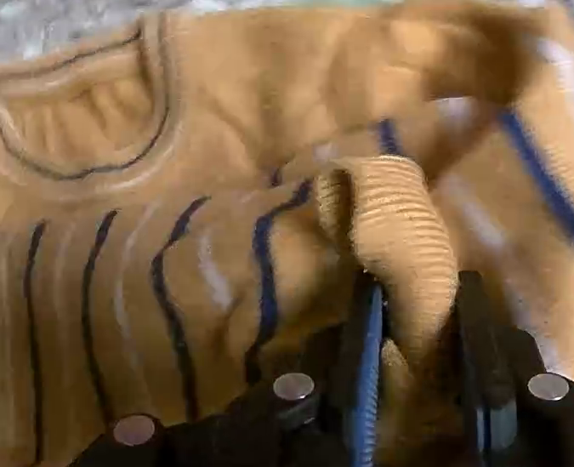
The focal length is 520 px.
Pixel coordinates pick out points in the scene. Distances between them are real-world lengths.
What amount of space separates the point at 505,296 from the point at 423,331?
22 millimetres

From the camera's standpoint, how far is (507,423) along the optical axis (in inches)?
2.84

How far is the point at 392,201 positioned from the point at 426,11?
88 mm

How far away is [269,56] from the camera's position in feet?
0.578

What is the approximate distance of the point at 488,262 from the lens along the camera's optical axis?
4.47 inches

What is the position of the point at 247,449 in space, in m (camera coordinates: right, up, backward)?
(-0.007, -0.032, -0.073)

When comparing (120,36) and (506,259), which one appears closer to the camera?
(506,259)

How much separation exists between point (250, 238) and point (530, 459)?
88mm

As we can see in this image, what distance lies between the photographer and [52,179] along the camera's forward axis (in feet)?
0.714

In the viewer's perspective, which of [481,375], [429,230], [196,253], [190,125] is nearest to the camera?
[481,375]

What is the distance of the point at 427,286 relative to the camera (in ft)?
0.338

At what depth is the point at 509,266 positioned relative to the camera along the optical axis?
11.1 cm

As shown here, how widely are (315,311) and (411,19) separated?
0.103m

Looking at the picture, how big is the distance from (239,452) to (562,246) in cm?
8.4

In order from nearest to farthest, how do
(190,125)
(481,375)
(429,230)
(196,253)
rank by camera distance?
(481,375) → (429,230) → (196,253) → (190,125)

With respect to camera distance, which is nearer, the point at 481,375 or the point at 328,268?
the point at 481,375

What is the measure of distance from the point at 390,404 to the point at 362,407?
2.8 centimetres

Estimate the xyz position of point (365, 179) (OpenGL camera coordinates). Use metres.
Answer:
(0.017, 0.011, -0.111)

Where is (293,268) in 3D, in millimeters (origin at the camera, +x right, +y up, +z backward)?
(1, -8, -127)

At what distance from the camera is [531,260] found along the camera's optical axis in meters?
0.110

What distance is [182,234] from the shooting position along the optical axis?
5.89 inches

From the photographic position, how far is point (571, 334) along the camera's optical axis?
0.335 ft
